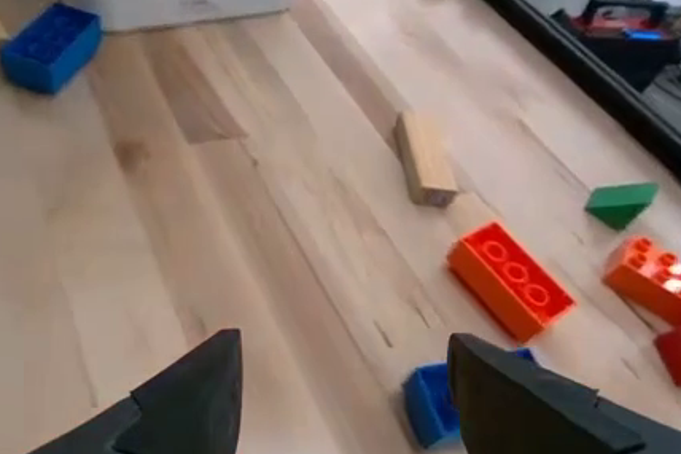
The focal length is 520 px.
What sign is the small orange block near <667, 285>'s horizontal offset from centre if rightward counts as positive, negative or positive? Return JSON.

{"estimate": "positive"}

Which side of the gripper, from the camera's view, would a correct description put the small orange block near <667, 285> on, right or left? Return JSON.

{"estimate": "right"}

